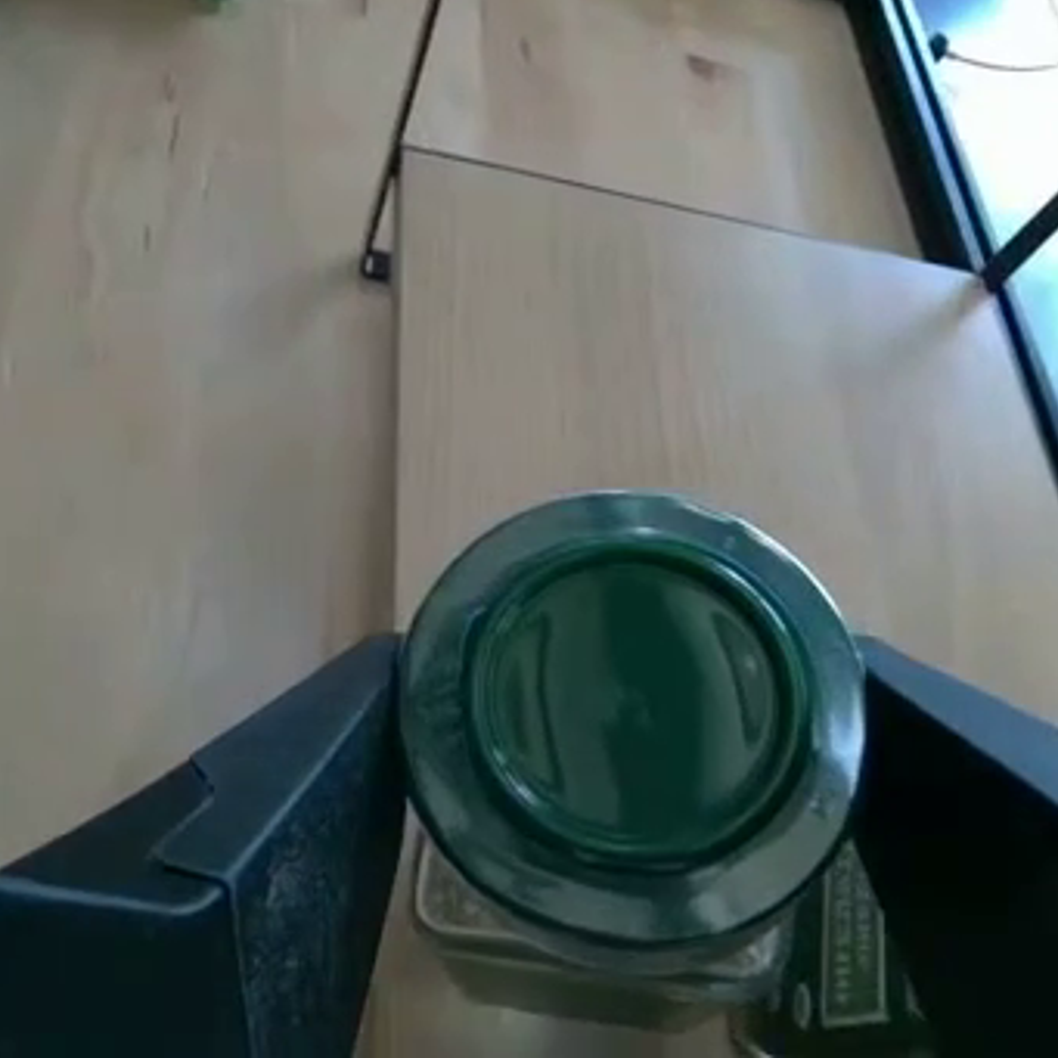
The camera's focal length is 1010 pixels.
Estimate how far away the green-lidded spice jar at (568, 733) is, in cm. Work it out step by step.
Real size ≈ 4.0 cm
Edges: (403, 727), (861, 744)
Size in pixels = √((861 - 403)² + (744 - 727)²) = 458 px
Depth = focal length × real size / size in pixels = 1010 × 4.0 / 458 = 8.8 cm
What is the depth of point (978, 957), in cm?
7.6
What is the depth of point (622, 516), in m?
0.096
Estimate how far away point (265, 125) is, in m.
0.322
